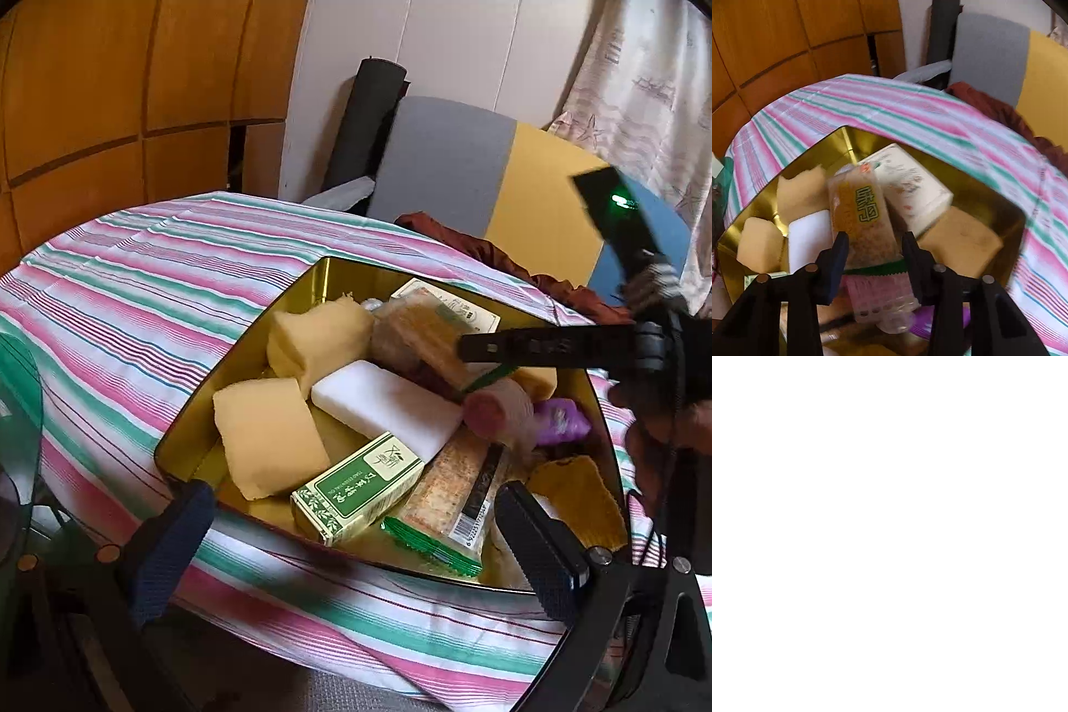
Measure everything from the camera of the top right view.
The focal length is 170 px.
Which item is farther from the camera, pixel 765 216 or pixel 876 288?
pixel 765 216

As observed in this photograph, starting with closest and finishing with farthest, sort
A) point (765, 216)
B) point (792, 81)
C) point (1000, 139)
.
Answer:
point (765, 216)
point (1000, 139)
point (792, 81)

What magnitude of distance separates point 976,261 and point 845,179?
0.145 metres

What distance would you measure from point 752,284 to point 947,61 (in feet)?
3.330

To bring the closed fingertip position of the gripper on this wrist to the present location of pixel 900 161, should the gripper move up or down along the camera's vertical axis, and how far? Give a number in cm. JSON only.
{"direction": "up", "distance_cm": 6.4}

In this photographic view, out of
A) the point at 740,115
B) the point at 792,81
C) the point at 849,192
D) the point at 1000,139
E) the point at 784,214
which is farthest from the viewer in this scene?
the point at 792,81

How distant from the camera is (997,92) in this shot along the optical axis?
0.609 m

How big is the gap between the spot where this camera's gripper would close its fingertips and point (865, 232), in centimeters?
1.1

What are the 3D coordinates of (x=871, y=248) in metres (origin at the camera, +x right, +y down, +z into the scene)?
(-0.013, 0.051, 0.113)

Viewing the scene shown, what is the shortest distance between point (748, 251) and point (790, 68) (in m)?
0.806

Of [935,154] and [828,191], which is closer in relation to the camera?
[828,191]

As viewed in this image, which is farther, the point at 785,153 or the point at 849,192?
the point at 785,153

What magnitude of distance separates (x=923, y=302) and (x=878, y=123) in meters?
0.314

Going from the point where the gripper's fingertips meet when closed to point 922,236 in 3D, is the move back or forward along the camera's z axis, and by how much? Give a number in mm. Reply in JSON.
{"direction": "forward", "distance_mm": 30}

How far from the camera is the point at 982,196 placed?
0.529 ft

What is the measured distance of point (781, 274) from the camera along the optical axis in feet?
0.396

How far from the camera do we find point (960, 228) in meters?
0.149

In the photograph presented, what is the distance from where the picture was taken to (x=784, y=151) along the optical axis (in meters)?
0.308

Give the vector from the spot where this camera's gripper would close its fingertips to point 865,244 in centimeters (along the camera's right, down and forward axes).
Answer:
(-0.7, 0.2, -1.0)

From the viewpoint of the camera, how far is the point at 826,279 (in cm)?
6.6

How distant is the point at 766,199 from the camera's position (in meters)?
0.187

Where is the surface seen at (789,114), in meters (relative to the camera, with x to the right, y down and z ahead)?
(-0.307, -0.207, 0.431)

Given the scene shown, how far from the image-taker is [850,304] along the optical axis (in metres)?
0.114

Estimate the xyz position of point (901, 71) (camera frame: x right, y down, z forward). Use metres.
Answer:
(0.114, -0.860, 1.153)

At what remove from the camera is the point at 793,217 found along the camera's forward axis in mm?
176

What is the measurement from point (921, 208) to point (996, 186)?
13.3 centimetres

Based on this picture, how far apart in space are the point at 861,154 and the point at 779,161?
180 mm
